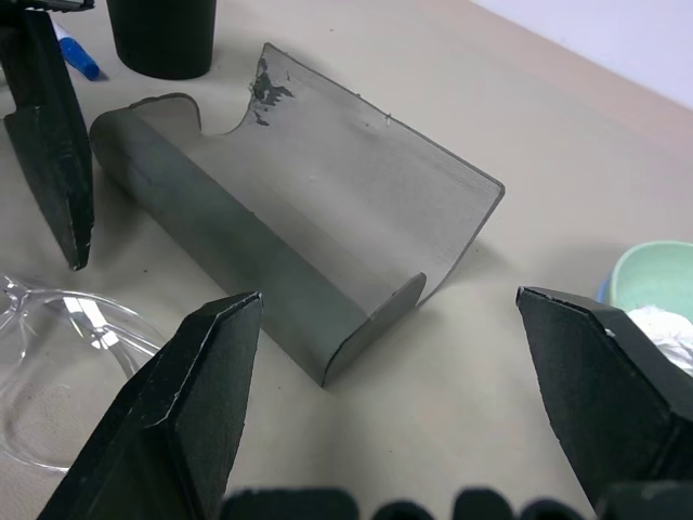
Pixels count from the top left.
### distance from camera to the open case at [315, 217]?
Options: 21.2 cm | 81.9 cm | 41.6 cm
21.2 cm

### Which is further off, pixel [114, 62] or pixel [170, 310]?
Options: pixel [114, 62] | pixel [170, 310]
pixel [114, 62]

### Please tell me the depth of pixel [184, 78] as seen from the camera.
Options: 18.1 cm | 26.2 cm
26.2 cm

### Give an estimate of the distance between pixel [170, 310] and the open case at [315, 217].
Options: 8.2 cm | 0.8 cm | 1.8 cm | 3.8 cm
8.2 cm

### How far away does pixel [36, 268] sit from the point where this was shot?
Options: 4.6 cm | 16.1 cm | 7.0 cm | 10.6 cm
16.1 cm

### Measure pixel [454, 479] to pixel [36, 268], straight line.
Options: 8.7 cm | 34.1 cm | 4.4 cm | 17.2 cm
17.2 cm

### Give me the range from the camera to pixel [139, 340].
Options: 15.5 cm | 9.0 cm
15.5 cm

